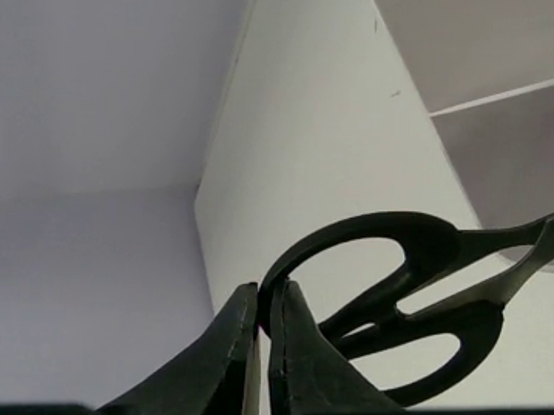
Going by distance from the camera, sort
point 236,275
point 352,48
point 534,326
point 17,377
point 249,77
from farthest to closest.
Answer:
point 17,377, point 236,275, point 249,77, point 352,48, point 534,326

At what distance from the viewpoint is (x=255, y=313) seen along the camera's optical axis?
0.118 metres

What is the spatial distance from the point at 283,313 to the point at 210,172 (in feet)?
2.529

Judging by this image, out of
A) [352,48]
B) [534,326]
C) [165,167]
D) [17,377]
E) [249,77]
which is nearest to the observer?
[534,326]

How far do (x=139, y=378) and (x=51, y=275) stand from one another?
0.203 m

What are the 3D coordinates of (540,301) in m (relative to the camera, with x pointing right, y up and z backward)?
(0.118, -0.042, -0.267)

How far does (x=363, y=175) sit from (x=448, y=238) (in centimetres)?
29.4

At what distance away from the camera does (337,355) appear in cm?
9.6

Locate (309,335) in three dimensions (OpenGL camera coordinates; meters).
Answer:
(0.006, -0.022, -0.104)

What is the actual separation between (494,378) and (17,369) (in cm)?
73.7

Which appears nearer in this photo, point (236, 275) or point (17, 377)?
point (236, 275)

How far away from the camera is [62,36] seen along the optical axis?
690 millimetres

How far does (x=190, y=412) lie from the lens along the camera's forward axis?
0.071 metres

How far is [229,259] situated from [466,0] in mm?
664

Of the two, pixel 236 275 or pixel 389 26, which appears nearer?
pixel 389 26

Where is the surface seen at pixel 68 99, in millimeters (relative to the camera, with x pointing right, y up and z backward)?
(-265, 137, -784)

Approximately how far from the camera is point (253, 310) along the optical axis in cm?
12.0

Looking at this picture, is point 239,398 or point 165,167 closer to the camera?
point 239,398

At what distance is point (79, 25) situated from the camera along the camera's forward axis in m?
0.684

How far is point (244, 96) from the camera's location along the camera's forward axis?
691 millimetres

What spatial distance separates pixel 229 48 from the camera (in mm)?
775

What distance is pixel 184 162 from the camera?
0.987m

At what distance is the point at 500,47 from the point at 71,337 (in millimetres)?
828
